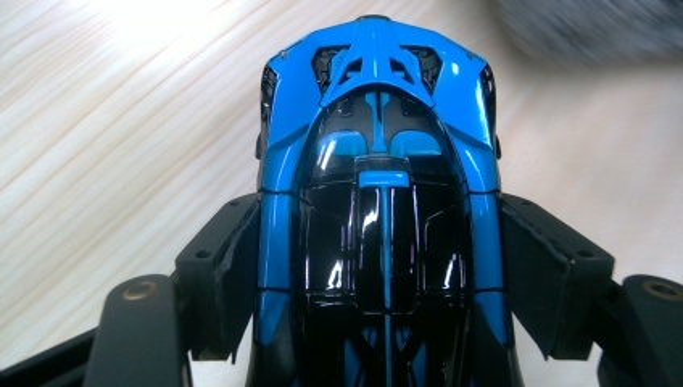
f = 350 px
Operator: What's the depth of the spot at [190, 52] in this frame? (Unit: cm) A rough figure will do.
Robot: 16 centimeters
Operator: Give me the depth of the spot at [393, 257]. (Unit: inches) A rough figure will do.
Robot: 3 inches
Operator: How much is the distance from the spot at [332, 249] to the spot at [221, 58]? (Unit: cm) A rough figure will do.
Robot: 13 centimeters
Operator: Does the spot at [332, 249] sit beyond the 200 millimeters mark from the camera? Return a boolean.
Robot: false
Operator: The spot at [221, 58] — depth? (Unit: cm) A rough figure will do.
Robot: 16 centimeters
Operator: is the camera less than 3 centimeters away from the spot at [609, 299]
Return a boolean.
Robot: false
